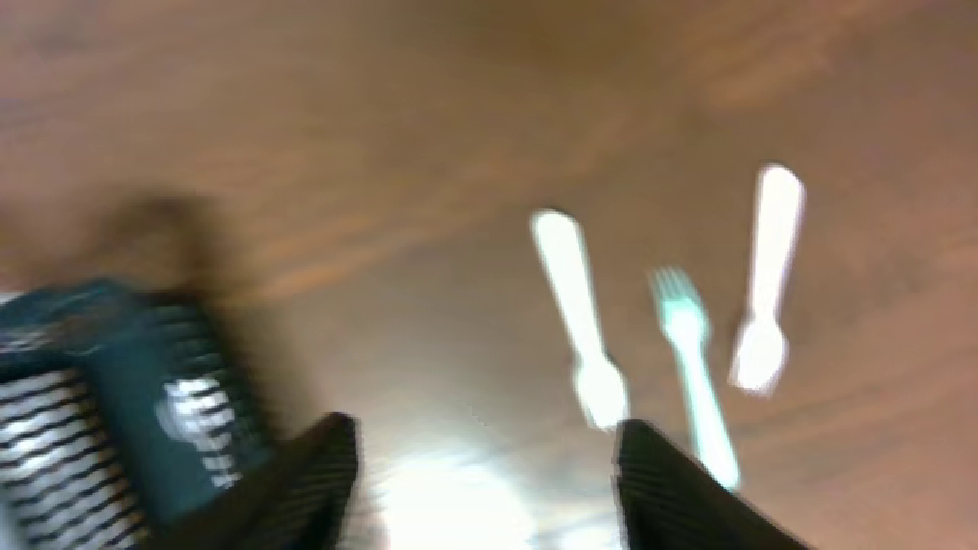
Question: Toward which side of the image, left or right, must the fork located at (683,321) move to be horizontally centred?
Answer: left

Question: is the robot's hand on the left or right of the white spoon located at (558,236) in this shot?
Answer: left

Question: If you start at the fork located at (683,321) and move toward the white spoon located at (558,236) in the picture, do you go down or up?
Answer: up

